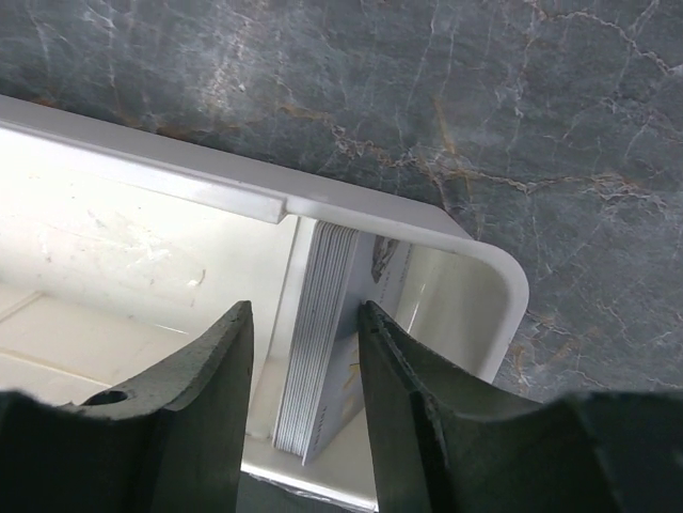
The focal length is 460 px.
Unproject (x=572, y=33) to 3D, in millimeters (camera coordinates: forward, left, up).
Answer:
(156, -76, 73)

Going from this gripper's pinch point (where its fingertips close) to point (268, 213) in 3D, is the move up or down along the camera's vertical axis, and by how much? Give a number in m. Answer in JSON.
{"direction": "up", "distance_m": 0.029}

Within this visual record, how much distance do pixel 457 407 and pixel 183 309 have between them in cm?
15.5

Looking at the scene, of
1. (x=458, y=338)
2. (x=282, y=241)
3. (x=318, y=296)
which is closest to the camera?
(x=318, y=296)

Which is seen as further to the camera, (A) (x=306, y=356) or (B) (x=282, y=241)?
(B) (x=282, y=241)

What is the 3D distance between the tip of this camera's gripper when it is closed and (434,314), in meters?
0.055

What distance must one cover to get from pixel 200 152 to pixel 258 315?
7.0 cm

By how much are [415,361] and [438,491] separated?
34 millimetres

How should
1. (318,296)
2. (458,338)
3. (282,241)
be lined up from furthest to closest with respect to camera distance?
(282,241), (458,338), (318,296)

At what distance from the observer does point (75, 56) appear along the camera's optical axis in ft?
0.555

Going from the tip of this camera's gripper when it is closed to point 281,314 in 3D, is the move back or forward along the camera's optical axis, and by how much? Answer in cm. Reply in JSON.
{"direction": "forward", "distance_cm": 4.1}

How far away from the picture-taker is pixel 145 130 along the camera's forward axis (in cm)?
17.7

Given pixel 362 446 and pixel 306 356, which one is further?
pixel 362 446

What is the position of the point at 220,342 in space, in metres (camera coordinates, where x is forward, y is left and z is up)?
(0.104, 0.028, -0.020)

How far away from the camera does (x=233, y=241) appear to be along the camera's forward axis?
186 mm

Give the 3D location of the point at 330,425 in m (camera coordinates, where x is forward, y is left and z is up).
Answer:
(0.160, 0.004, -0.059)

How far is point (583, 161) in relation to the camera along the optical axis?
170 mm

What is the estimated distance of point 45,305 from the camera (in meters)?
0.195

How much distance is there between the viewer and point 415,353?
0.329 ft

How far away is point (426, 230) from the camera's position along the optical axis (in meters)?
0.127

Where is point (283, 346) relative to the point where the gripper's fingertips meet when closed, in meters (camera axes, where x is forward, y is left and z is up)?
(0.042, 0.013, -0.020)

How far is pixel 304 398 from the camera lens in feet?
0.485

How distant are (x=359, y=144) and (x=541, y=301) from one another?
0.316ft

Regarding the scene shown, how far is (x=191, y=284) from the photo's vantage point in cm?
19.4

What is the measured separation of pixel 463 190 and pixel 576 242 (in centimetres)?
4.8

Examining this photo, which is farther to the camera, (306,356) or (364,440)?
(364,440)

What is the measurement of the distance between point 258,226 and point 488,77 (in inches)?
3.91
